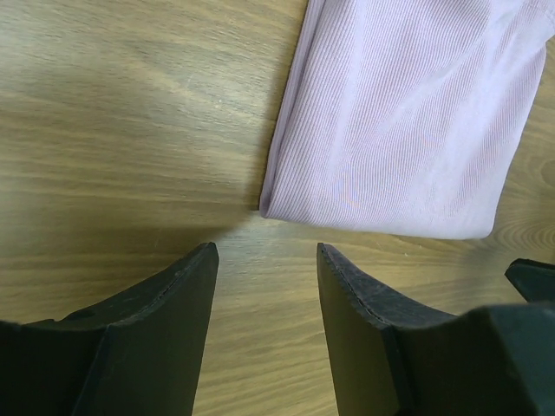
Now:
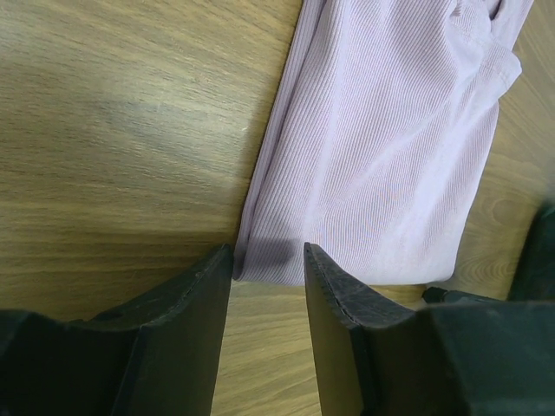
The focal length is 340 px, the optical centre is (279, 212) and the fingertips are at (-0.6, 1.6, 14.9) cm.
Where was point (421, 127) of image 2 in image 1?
[453, 69]
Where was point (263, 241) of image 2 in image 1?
[288, 179]
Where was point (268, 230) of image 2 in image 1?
[293, 167]
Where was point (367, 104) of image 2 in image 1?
[392, 44]
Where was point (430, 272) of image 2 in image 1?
[465, 227]
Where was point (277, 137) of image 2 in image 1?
[299, 78]
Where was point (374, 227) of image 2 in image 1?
[402, 173]
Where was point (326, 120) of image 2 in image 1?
[348, 58]
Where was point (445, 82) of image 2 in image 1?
[477, 18]
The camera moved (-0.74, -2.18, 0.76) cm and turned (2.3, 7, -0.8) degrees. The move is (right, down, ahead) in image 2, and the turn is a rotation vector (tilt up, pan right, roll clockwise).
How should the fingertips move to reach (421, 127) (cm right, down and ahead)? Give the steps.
Same point in image 1: (453, 69)
Lens distortion: small
Corrected for the turn = (453, 69) rotated by (-2.3, -7, 0.8) degrees = (403, 94)
Parallax in y = 94 - 127 = -33 px
Pixels from centre = 94 - 212 = -118 px
Depth = (focal length * move down - pixels from centre * move ahead) / parallax = (340 * (-2.18) - (-118) * 0.76) / (-33) = (-741.2 - (-89.68)) / (-33) = -651.52 / (-33) = 19.7 cm
Right of the camera = (x - centre x) * depth / focal length = (421 - 279) * 19.7 / 340 = 8.2 cm
Down from the camera = (y - centre y) * depth / focal length = (127 - 212) * 19.7 / 340 = -4.9 cm
From the fingertips = (right, down, depth) - fingertips = (8.2, -4.9, 19.7) - (-0.6, 1.6, 14.9) = (8.8, -6.5, 4.8) cm
Would closing now pinch that exact spot? no
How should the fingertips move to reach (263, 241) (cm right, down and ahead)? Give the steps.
Same point in image 1: (288, 179)
Lens distortion: small
Corrected for the turn = (288, 179) rotated by (-2.3, -7, 0.8) degrees = (247, 192)
Parallax in y = 192 - 241 = -49 px
Pixels from centre = 192 - 212 = -20 px
Depth = (focal length * move down - pixels from centre * move ahead) / parallax = (340 * (-2.18) - (-20) * 0.76) / (-49) = (-741.2 - (-15.2)) / (-49) = -726 / (-49) = 14.8 cm
Right of the camera = (x - centre x) * depth / focal length = (263 - 279) * 14.8 / 340 = -0.7 cm
Down from the camera = (y - centre y) * depth / focal length = (241 - 212) * 14.8 / 340 = 1.3 cm
From the fingertips = (right, down, depth) - fingertips = (-0.7, 1.3, 14.8) - (-0.6, 1.6, 14.9) = (-0.1, -0.3, -0.1) cm
Would closing now pinch that exact spot? yes
